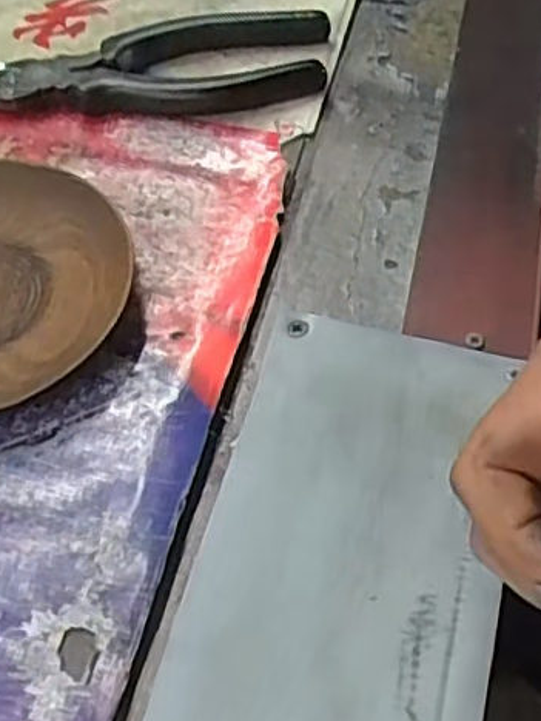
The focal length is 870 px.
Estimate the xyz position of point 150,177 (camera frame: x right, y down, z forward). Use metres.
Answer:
(-0.050, -0.077, 0.370)

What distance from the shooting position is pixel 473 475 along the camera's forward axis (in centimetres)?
22.0

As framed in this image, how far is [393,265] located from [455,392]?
0.223ft

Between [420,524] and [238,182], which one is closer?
[420,524]

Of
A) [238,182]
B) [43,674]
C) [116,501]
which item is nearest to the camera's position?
[43,674]

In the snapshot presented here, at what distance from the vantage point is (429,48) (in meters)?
0.414

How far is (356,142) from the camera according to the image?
1.251 ft

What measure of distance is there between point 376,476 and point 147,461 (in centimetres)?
7.8

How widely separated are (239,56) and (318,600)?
0.861 ft

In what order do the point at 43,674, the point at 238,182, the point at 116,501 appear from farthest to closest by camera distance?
1. the point at 238,182
2. the point at 116,501
3. the point at 43,674

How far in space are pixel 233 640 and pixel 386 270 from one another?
0.513 feet

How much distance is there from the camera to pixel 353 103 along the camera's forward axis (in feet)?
1.289

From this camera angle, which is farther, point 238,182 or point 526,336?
point 238,182

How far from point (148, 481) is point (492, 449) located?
0.125 meters

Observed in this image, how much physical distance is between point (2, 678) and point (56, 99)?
0.797ft

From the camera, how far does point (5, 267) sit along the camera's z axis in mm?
343

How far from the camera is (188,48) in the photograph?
407mm

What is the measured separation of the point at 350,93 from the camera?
398 mm

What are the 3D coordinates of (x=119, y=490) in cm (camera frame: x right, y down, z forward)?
(-5.0, 4.3, 29.5)

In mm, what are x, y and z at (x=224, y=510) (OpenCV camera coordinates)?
(-15, 48, 283)

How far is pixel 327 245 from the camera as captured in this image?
35.3 centimetres

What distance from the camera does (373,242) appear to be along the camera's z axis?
35.2 cm
